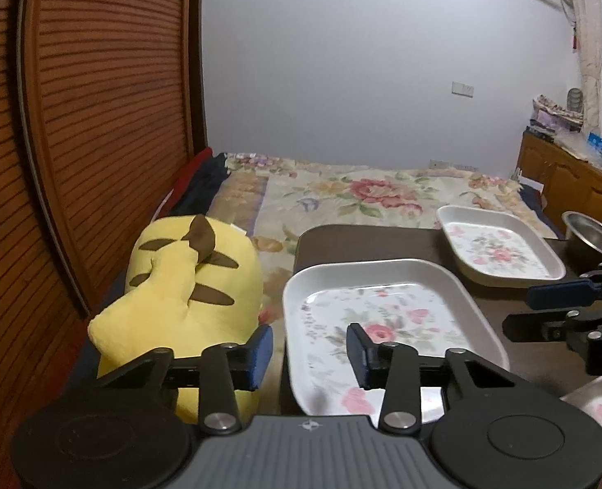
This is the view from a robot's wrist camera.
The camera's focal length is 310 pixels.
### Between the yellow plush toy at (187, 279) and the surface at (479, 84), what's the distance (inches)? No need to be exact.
They're about 87 in apart.

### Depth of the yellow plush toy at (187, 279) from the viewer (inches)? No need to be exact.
Maybe 14 in.

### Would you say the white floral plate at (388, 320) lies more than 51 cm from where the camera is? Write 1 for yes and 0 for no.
0

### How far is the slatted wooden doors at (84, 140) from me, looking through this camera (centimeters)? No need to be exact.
The slatted wooden doors at (84, 140) sits about 50 cm away.

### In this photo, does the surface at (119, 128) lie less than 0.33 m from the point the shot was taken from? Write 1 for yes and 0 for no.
0

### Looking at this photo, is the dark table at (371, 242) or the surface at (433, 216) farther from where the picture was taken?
It's the surface at (433, 216).

